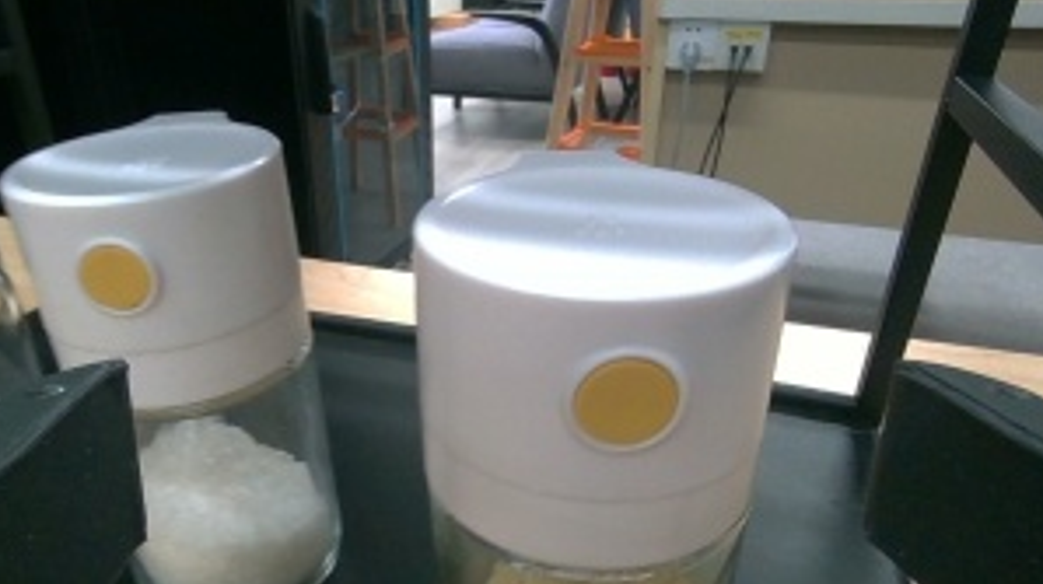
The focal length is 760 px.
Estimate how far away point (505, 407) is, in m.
0.110
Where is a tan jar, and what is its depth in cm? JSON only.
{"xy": [600, 442], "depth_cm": 10.7}
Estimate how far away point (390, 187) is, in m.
2.059
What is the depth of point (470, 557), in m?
0.132
